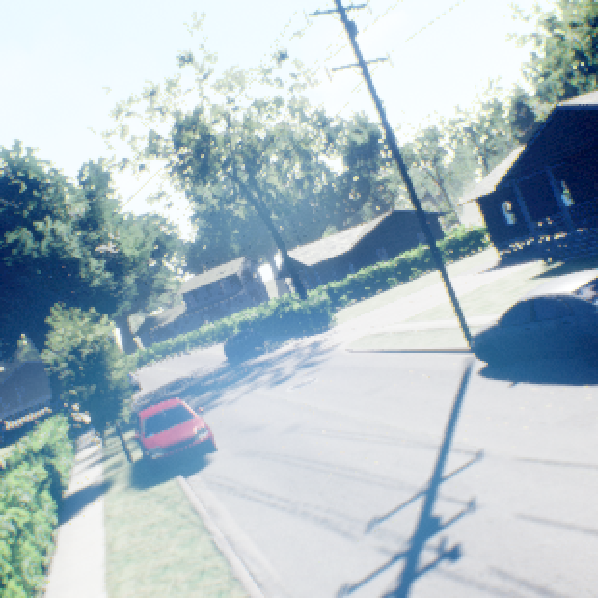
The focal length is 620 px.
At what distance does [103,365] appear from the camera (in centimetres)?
1955

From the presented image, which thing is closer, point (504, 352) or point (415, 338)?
point (504, 352)

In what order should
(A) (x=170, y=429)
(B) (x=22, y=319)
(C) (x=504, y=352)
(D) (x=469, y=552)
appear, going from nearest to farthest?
(D) (x=469, y=552) → (C) (x=504, y=352) → (A) (x=170, y=429) → (B) (x=22, y=319)

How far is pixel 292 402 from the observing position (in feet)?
67.8

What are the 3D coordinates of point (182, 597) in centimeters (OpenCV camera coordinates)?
(-171, 430, 897)

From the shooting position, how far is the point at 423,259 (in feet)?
187

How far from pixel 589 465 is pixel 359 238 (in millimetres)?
55296

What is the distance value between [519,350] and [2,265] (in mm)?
54272

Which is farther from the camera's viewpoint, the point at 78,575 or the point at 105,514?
the point at 105,514

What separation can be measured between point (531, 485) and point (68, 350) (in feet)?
50.2

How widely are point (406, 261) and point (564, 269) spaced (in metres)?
29.1

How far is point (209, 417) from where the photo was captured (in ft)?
78.2

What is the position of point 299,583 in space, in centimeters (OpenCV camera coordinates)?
(-1, 379, 836)

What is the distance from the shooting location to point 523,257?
38.1 metres

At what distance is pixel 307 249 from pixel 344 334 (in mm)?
32658

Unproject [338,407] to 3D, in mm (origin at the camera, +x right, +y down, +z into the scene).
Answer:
(1057, 3031, 17391)

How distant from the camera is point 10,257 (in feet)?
178

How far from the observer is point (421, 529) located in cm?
860

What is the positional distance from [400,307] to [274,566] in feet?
92.7

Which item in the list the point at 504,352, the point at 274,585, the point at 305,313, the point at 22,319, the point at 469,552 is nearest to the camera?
the point at 469,552

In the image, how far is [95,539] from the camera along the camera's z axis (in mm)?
13345

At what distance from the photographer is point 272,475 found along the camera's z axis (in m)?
13.5

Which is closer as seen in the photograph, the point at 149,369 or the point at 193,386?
the point at 193,386
